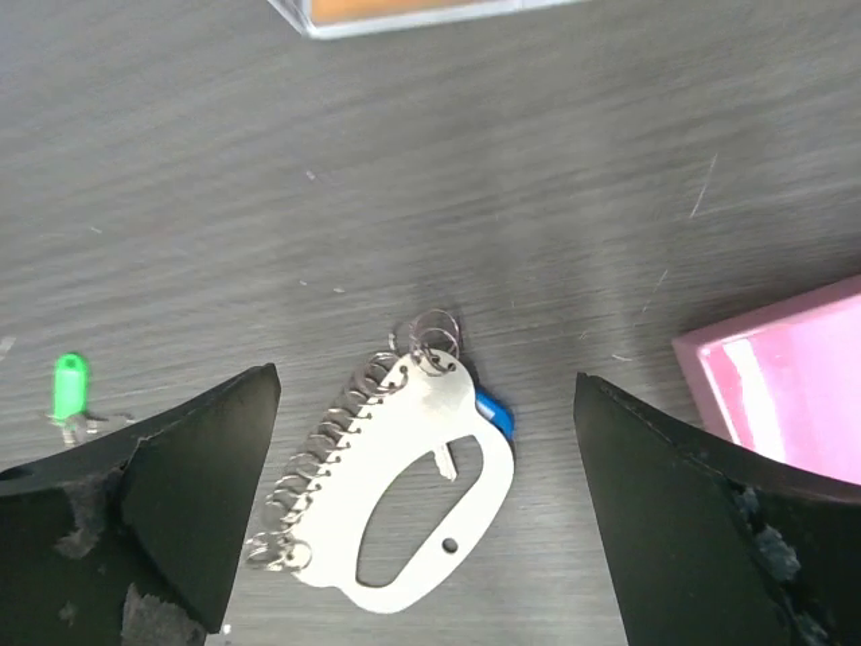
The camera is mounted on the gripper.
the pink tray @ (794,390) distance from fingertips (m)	0.144
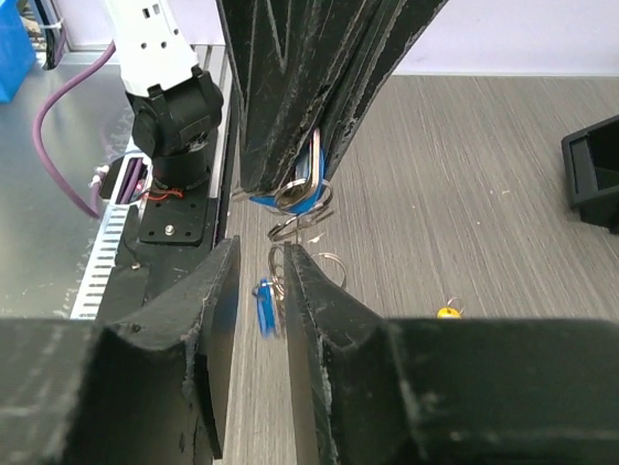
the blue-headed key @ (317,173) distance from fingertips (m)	0.044
